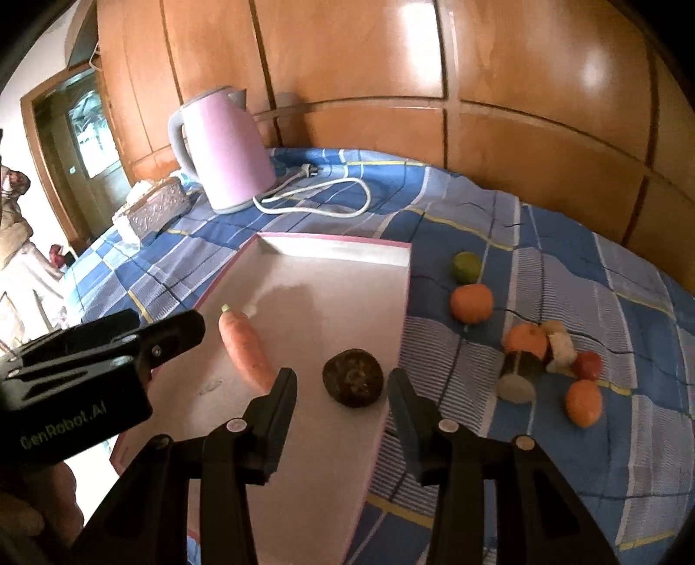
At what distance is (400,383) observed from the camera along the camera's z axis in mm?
102

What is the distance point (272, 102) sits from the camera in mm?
465

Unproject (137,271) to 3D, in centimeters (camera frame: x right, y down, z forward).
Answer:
(-37.6, -5.8, 38.3)

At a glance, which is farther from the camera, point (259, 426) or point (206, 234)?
point (206, 234)

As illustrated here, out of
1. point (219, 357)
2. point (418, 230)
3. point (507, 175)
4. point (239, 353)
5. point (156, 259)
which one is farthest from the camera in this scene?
point (156, 259)

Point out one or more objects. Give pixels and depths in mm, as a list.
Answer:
- dark round fruit (354, 378): 174 mm

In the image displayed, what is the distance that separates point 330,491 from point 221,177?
0.486 m

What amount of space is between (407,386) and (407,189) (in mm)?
396

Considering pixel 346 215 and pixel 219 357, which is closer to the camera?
pixel 219 357

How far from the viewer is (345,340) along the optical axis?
225 mm

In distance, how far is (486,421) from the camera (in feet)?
0.526

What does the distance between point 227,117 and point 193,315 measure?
1.340 ft

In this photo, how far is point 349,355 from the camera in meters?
0.187

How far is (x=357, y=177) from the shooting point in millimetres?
482

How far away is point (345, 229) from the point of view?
13.46 inches

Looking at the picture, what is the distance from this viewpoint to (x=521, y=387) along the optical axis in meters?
0.152

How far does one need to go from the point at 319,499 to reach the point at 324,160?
21.80 inches

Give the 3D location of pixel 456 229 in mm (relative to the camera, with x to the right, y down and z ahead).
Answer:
(146, -95, 311)
